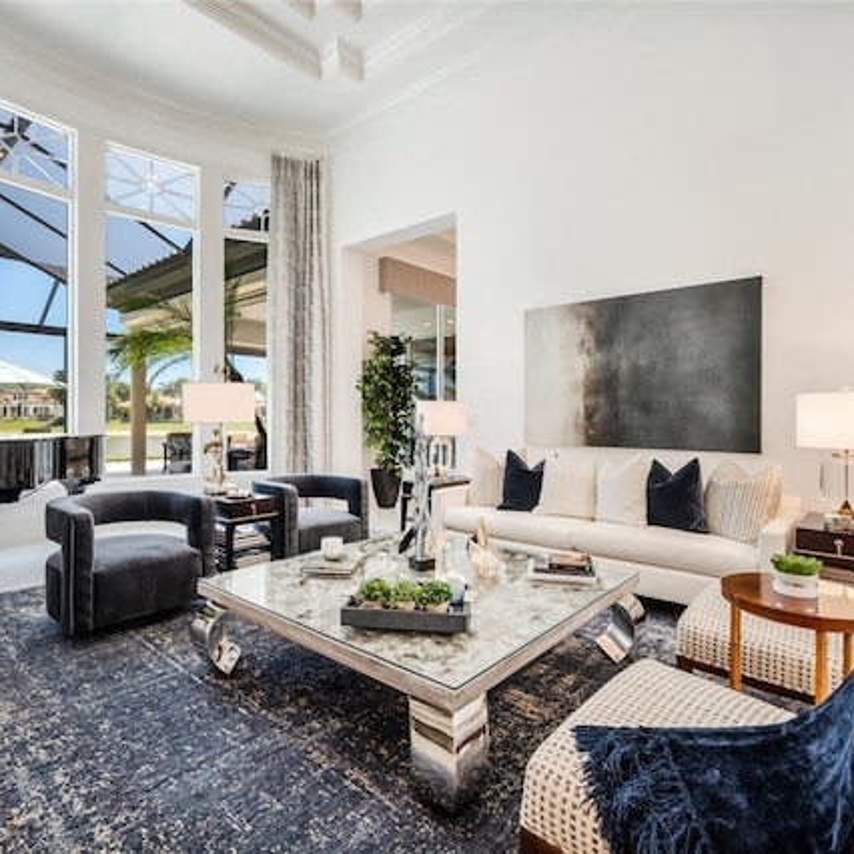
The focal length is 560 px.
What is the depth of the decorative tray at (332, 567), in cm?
264.1
